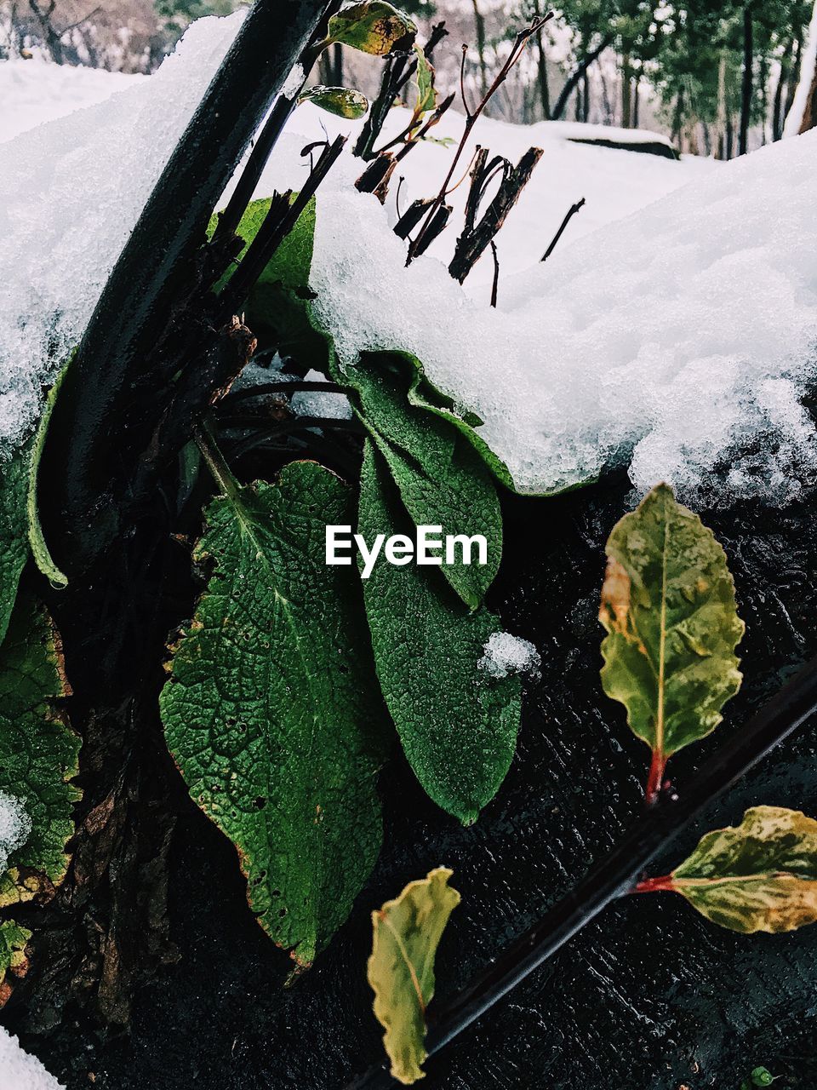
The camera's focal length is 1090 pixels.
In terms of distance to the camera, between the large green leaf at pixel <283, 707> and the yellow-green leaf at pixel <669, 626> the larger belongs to the large green leaf.
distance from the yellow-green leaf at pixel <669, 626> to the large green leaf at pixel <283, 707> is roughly 127 mm
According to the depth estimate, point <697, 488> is 315 mm from the camera.
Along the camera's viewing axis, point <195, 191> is 276 mm out.
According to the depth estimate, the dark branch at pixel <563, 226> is 452 mm from the camera.
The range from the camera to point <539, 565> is 329 mm.
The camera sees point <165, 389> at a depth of 306 mm.
